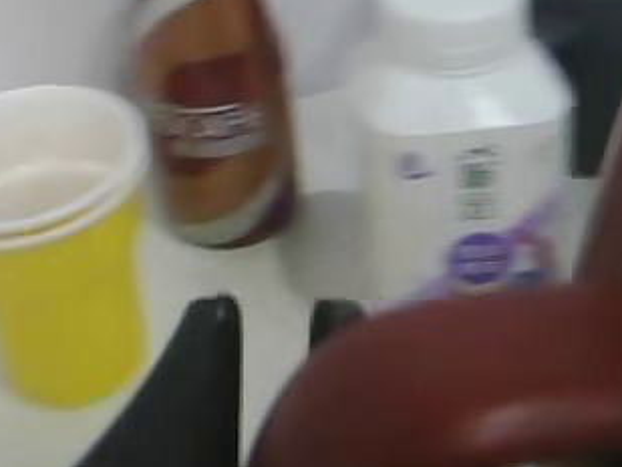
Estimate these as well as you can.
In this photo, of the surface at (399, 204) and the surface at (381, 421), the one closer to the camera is the surface at (381, 421).
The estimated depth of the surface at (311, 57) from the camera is 515 millimeters.
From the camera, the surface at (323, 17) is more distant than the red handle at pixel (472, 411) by 433 millimeters.
